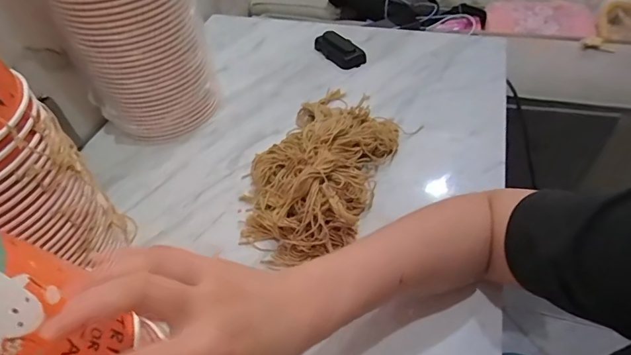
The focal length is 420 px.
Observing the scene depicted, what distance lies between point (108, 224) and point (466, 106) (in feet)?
1.70

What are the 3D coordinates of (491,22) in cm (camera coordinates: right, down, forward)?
(44.9, -39.6, 106.6)

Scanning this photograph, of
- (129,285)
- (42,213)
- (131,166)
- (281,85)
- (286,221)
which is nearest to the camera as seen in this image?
(129,285)

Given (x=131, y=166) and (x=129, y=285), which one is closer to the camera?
(x=129, y=285)

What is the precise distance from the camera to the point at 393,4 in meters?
0.97

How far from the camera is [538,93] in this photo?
2.493 feet

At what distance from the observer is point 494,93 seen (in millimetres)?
668

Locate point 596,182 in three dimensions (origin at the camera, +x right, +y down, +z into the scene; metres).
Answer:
(0.520, 0.009, 0.772)

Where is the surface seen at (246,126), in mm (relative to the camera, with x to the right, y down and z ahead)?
(-108, -79, 654)

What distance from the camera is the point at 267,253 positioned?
473 mm

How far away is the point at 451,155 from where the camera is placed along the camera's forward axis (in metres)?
0.58

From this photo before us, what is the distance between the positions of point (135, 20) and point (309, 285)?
39.9 cm

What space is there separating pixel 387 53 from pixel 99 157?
50.1cm

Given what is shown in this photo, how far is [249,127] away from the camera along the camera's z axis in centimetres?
65.2

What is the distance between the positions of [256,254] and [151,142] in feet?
0.89

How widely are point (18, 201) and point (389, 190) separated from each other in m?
0.39

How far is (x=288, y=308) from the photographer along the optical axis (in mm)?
270

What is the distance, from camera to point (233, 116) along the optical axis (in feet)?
2.20

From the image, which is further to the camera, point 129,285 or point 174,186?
point 174,186

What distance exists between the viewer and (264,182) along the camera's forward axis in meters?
0.53

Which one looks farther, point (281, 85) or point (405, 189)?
point (281, 85)

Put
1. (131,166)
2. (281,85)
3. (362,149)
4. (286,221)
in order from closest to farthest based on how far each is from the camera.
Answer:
(286,221)
(362,149)
(131,166)
(281,85)

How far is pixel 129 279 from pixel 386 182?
377 mm
